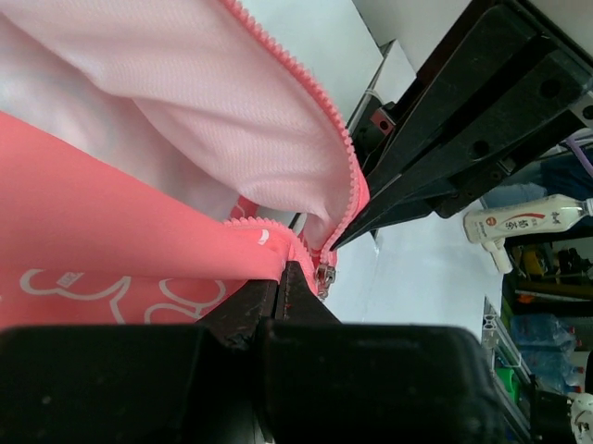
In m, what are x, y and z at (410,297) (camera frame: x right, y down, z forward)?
(0.166, 0.105, 0.532)

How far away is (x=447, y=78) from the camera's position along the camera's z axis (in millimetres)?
164

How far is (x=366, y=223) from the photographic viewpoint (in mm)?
178

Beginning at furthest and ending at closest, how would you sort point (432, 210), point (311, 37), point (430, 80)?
point (311, 37) → point (432, 210) → point (430, 80)

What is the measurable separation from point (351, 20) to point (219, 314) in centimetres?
60.1

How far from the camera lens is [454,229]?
715 mm

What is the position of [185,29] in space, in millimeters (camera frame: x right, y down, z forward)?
(-47, -84, 154)

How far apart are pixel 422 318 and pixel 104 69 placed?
20.17 inches

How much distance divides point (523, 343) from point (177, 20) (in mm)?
4309

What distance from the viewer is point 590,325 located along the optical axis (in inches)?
139.60

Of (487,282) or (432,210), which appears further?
(487,282)

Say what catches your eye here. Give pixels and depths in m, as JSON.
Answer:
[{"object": "hem", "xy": [270, 251], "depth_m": 0.129}, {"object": "white bottle", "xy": [519, 221], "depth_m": 0.682}]

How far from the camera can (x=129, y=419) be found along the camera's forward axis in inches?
1.14

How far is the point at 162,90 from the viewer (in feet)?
0.560

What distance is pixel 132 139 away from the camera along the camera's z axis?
0.257m

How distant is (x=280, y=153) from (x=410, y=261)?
43.1 cm

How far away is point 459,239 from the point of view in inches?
28.44

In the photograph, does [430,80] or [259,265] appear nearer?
[259,265]
